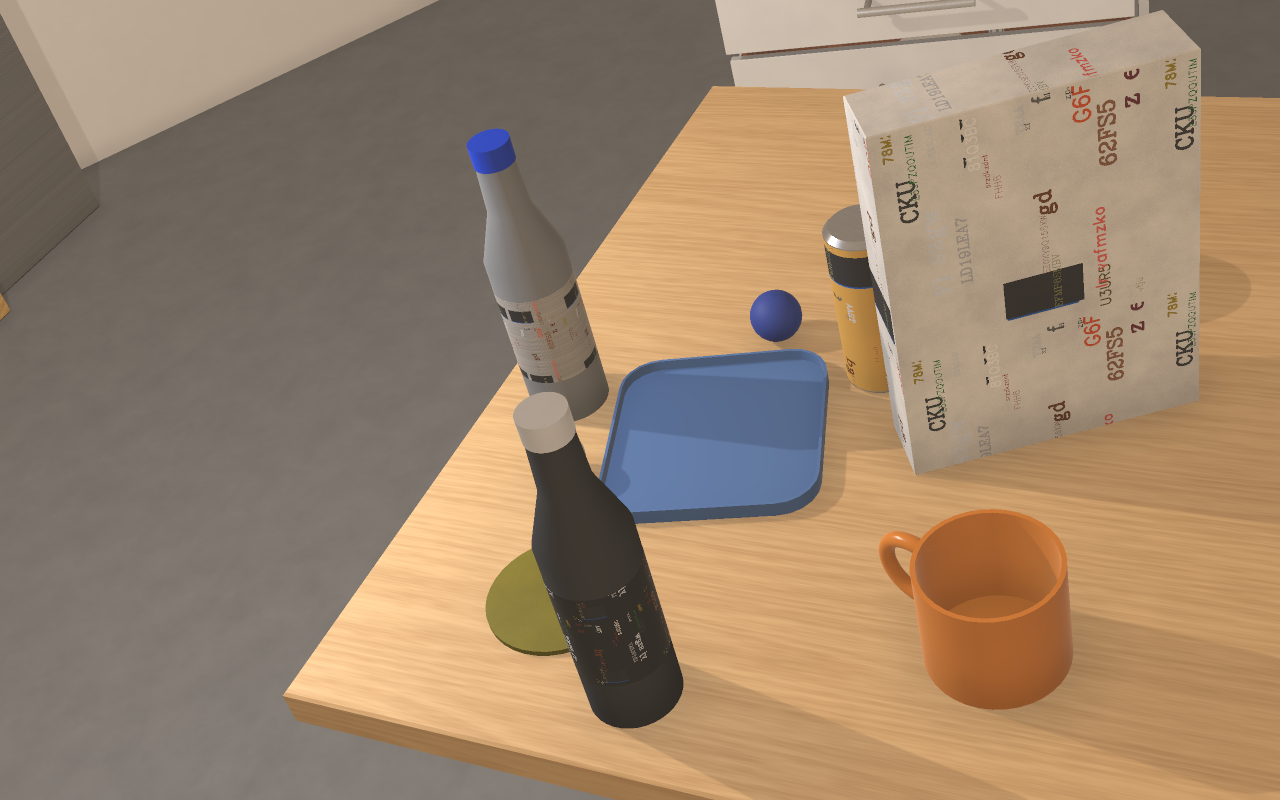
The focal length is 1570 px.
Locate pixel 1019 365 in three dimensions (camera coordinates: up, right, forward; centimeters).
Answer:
(2.2, 24.5, 101.3)

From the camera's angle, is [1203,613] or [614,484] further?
[614,484]

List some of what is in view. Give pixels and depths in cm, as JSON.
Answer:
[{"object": "tray", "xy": [719, 436], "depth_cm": 113.0}, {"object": "ball", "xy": [776, 315], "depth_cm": 117.6}]

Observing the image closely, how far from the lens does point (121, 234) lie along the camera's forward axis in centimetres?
298.1

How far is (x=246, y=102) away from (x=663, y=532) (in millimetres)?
2492

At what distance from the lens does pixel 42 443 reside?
8.222 feet

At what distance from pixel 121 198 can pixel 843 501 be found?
2.391 meters

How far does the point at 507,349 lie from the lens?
2423 millimetres

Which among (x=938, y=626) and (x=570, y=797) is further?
(x=570, y=797)

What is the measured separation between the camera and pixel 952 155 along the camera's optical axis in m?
0.909

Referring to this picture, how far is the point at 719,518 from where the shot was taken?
1.069 meters

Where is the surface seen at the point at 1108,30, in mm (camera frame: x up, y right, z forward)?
(218, 276, 925)

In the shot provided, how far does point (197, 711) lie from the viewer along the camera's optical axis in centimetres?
197.7

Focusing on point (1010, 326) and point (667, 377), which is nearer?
point (1010, 326)

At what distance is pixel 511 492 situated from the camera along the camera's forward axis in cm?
113.8

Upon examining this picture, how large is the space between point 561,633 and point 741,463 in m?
0.184

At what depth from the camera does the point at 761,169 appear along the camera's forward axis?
1397 mm

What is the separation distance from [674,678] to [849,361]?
294 millimetres
